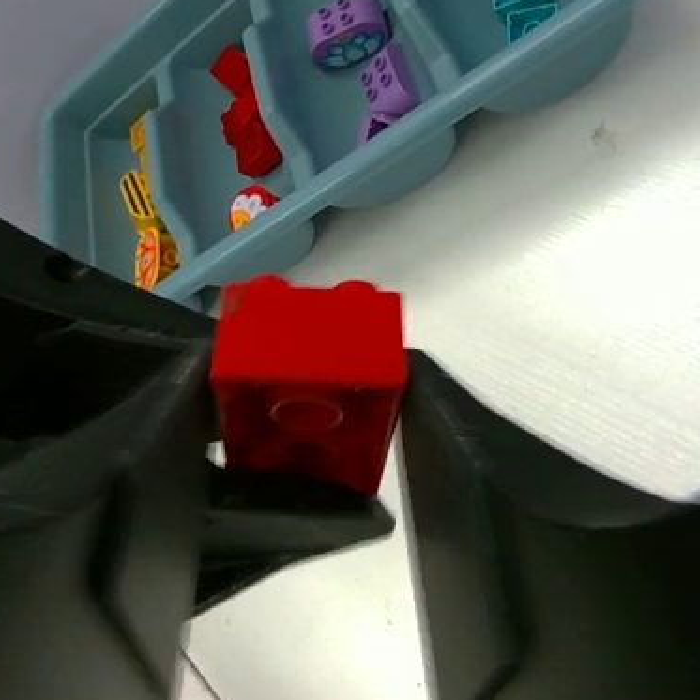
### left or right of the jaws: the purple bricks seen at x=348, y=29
Right.

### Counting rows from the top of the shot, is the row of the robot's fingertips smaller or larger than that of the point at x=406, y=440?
Smaller.

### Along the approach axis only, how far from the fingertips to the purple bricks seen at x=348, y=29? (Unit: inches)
16.1 inches.

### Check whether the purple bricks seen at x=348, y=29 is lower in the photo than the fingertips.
No.

